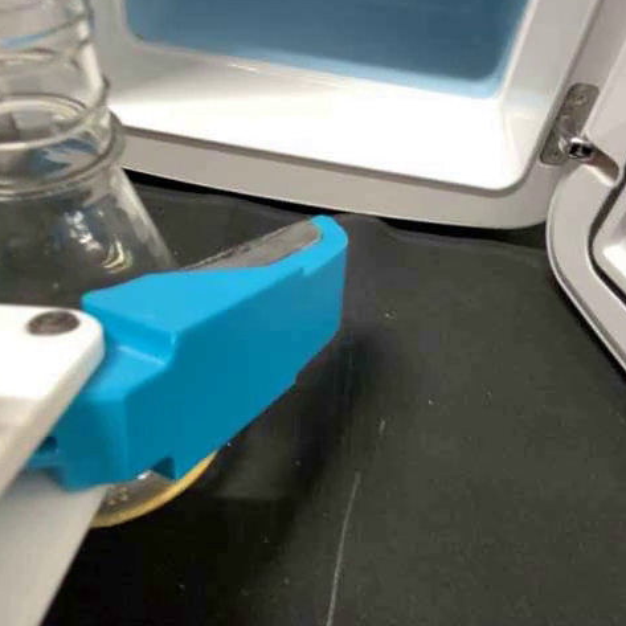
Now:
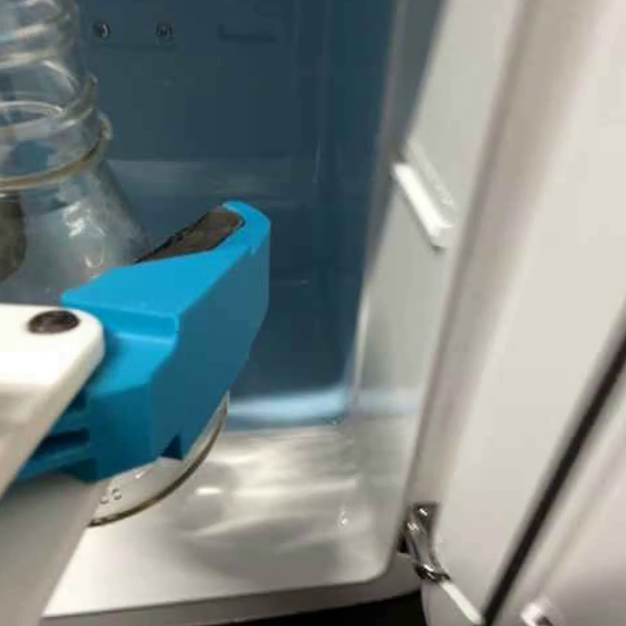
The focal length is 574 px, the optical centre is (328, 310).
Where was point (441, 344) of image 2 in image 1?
out of view
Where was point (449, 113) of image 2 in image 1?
out of view
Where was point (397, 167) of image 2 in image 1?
out of view
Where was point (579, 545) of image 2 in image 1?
out of view
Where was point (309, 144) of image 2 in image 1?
out of view
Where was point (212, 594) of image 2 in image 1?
[360, 165]
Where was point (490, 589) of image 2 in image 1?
out of view
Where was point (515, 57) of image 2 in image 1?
out of view
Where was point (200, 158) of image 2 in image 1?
out of view
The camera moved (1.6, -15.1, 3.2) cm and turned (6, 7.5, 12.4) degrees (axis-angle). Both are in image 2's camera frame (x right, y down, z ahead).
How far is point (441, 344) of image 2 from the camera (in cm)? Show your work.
In image 1: out of view, so can't triangulate
Depth by eye ≈ 16.3 cm
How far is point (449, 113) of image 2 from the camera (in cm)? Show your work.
In image 1: out of view, so can't triangulate
Depth by eye ≈ 14.7 cm
